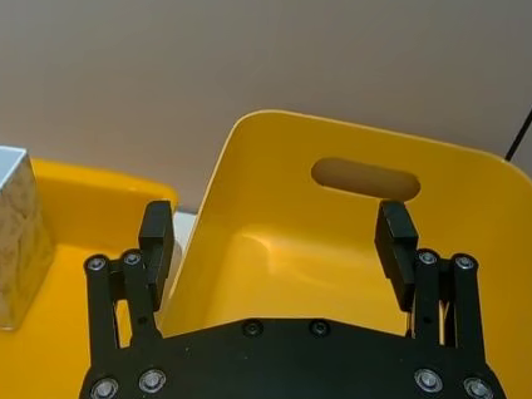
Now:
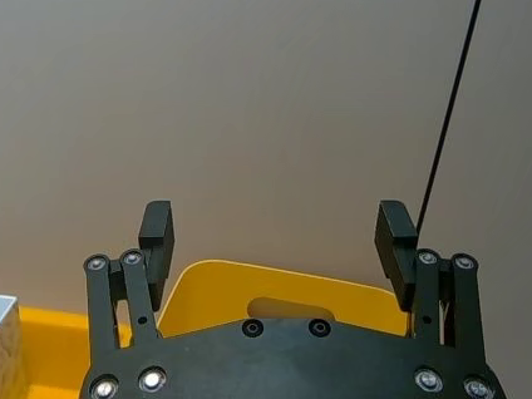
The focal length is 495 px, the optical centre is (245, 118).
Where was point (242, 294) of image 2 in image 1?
[306, 153]
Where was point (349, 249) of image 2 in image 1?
[453, 103]
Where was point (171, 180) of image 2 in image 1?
[221, 3]
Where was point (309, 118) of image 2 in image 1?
out of view
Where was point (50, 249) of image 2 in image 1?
[68, 91]
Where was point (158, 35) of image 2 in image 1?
out of view
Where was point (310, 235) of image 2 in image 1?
[404, 83]
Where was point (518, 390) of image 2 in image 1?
out of view
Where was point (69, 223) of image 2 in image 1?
[89, 60]
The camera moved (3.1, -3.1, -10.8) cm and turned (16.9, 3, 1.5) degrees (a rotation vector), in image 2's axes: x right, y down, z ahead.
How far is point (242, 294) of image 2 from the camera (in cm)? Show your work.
Match in image 1: (306, 153)
Lens distortion: small
Corrected for the turn = (306, 153) rotated by (-16.9, -3, -1.5) degrees = (286, 305)
Shift in x = 286 − 242 = 44 px
Pixels from centre = 286 − 245 = 41 px
Depth = (focal length × move right − pixels from centre × move ahead) ÷ shift = (495 × 3.1 − 41 × (-10.8)) ÷ 44 = (1534.5 − (-442.8)) ÷ 44 = 1977.3 ÷ 44 = 44.9 cm
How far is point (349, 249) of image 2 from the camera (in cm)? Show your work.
Match in image 1: (453, 103)
Lens distortion: small
Corrected for the turn = (453, 103) rotated by (-16.9, -3, -1.5) degrees = (431, 246)
Shift in x = 431 − 349 = 82 px
Pixels from centre = 431 − 245 = 186 px
Depth = (focal length × move right − pixels from centre × move ahead) ÷ shift = (495 × 3.1 − 186 × (-10.8)) ÷ 82 = (1534.5 − (-2008.8)) ÷ 82 = 3543.3 ÷ 82 = 43.2 cm
